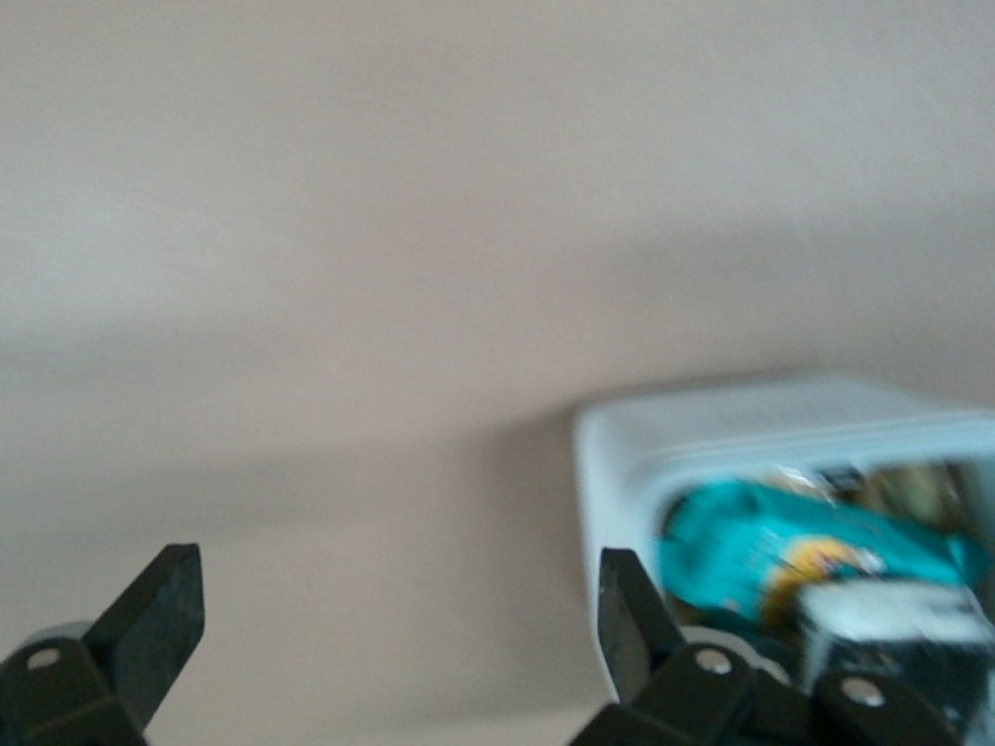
TCP to the bin at pixel [750, 426], side/vertical/depth components? Roughly is fine. Use a full sentence.

To bring the fingertips to the bin at pixel [750, 426], the gripper must move 134 millimetres right, 16 millimetres up and 110 millimetres forward.

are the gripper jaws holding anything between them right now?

No, the gap between the jaws is empty.

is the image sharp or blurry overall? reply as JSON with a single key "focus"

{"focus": "blurry"}

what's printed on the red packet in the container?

packet is teal, not red

